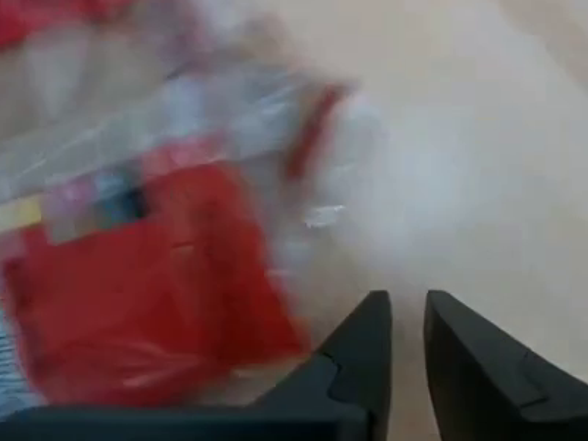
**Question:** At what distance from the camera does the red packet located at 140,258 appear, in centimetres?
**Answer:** 11.7 cm

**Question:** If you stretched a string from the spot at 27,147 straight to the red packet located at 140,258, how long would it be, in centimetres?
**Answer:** 4.4 cm

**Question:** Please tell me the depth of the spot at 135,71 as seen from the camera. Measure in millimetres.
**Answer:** 132 mm

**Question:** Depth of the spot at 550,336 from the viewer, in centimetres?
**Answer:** 10.3 cm

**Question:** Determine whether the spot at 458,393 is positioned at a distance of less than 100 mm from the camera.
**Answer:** Yes

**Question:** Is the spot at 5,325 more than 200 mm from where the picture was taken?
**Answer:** No

